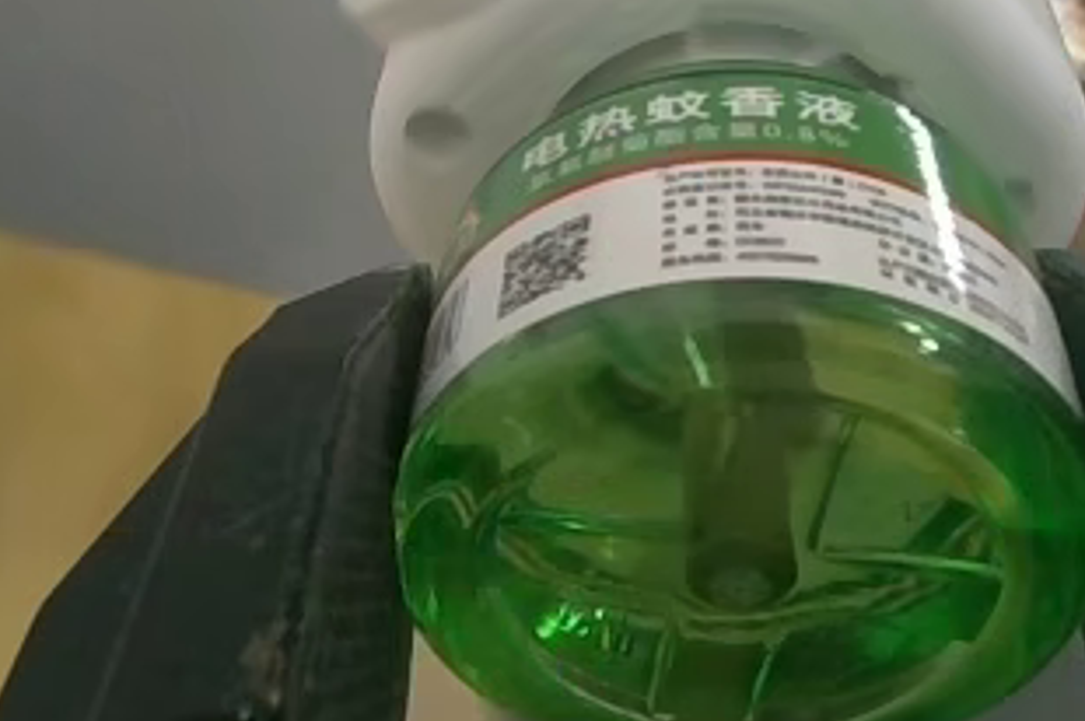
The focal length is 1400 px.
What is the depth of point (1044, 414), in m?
0.074
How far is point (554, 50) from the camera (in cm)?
9.9
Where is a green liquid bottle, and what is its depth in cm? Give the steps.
Position in the image: (736, 442)
Edge pixels: (414, 414), (1083, 414)
Size in the image = 1083 − 414 = 669 px
True size ≈ 3.7 cm
Depth = focal length × true size ÷ size in the image = 1400 × 3.7 ÷ 669 = 7.7 cm
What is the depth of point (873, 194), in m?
0.083
